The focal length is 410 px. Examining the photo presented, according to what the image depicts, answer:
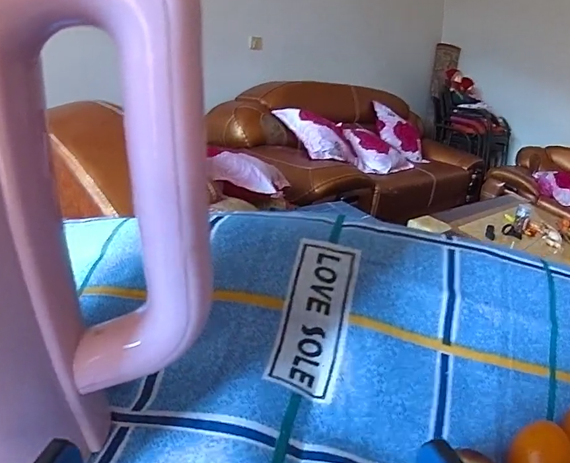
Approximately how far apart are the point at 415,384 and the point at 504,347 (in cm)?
6.8

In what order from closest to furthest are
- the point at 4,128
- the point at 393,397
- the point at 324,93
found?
1. the point at 4,128
2. the point at 393,397
3. the point at 324,93

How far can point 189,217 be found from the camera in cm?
12.0

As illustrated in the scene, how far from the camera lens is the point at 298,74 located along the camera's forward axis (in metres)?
2.731

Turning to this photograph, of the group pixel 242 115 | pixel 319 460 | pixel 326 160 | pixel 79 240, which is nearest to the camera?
pixel 319 460

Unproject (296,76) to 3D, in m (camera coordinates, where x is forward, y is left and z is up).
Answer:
(2.728, -0.100, 1.105)

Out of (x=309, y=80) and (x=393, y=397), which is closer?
(x=393, y=397)

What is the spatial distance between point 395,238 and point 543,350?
121 millimetres

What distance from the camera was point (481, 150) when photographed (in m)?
3.328

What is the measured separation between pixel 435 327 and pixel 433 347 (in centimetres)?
1.2

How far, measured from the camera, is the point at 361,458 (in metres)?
0.160

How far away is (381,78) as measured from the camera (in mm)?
3359

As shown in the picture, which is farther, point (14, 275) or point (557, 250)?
point (557, 250)

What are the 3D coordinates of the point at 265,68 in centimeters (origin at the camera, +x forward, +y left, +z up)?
(252.8, 10.3, 109.0)

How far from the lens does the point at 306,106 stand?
2.473 m

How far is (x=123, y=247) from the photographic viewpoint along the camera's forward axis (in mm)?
264

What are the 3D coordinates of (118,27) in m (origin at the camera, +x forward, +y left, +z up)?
(0.095, 0.043, 0.059)

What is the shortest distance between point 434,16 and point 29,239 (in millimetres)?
4600

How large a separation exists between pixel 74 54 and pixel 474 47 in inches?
148.14

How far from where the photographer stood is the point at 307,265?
23.5 cm

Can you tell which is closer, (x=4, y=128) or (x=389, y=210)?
(x=4, y=128)

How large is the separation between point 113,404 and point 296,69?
282.2 cm

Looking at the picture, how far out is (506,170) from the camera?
297.3cm
